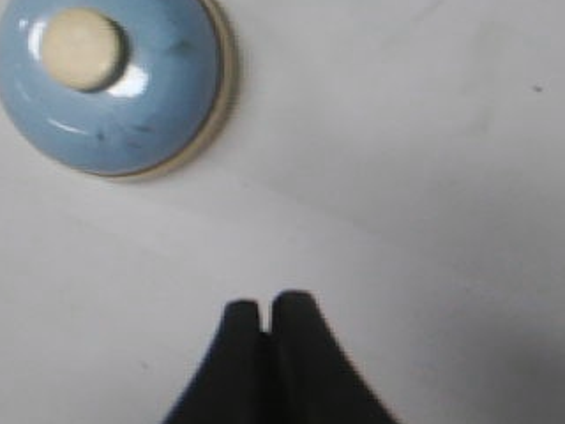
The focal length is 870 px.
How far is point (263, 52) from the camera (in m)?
0.249
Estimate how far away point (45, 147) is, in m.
0.226
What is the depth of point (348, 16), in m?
0.247
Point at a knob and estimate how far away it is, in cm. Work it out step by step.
Pixel: (78, 46)
Edge pixels: (39, 49), (124, 49)
Apparent size = 124 - 39 = 85 px
Actual size ~ 2.1 cm
Depth = focal length * actual size / apparent size = 870 * 2.1 / 85 = 21.5 cm
